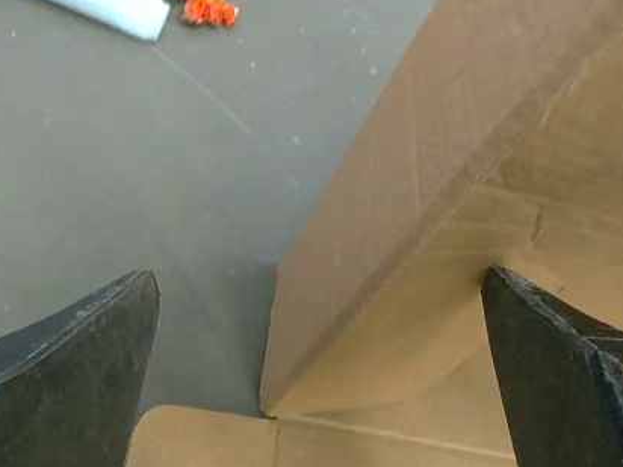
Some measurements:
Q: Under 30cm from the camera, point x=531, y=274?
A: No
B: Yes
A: B
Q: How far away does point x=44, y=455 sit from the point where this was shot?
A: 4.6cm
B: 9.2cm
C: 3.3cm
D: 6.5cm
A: B
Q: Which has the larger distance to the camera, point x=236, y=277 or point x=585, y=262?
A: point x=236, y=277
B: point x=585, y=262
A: A
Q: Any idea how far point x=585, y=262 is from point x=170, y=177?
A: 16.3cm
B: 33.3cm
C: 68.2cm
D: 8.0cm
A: A
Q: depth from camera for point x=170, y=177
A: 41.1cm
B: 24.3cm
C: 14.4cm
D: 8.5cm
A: B
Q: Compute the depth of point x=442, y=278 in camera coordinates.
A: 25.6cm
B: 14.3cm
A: B
